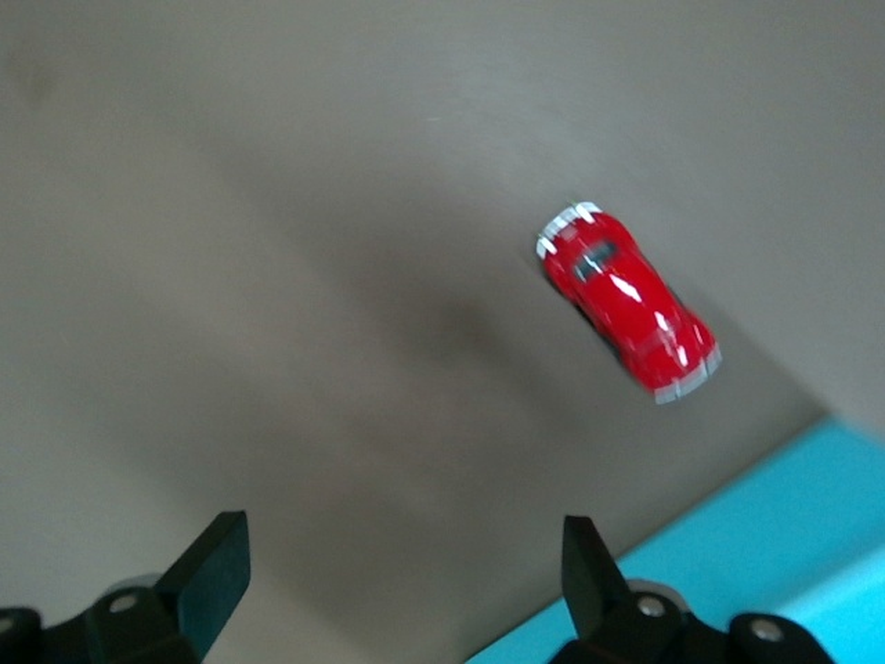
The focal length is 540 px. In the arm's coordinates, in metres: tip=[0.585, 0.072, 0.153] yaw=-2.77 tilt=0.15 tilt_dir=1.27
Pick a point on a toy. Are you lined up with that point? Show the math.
Toy: pixel (591, 256)
Going straight down, the gripper lands at: (450, 372)
Gap right in the picture ~ 0.073 m
Gap up in the picture ~ 0.070 m
Picture right, in the arm's axes = (cos(yaw), sin(yaw)) = (cos(-2.77), sin(-2.77)) = (-0.932, -0.363)
Picture up, in the arm's axes = (-sin(yaw), cos(yaw)) = (0.363, -0.932)
Move = gap right * picture right + gap up * picture up = 0.073 * (-0.932, -0.363) + 0.070 * (0.363, -0.932) = (-0.043, -0.092) m
Goal = tip + move = (0.585, 0.072) + (-0.043, -0.092) = (0.542, -0.020) m
Distance to move = sqrt((-0.043)**2 + (-0.092)**2) = 0.102 m
Lined up (within 0.02 m)? 0.102 >= 0.02, so no
